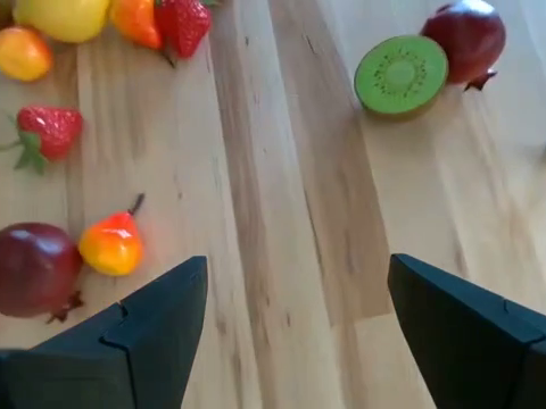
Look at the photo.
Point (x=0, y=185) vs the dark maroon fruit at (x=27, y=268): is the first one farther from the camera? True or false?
True.
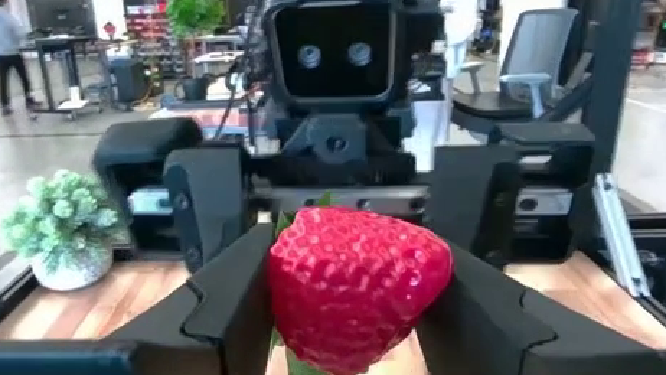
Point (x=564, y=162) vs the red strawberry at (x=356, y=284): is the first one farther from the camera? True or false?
True.
